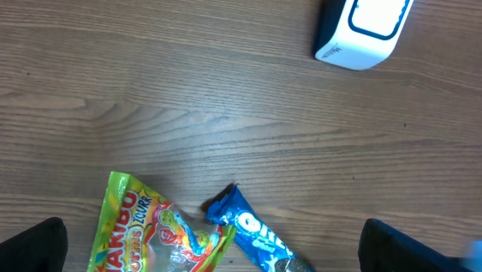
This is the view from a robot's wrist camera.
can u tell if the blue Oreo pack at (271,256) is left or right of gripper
right

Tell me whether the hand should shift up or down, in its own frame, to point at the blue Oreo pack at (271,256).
down

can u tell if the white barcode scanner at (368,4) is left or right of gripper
right

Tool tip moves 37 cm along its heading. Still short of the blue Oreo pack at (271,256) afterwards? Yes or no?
no

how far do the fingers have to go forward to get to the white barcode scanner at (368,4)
0.310 m

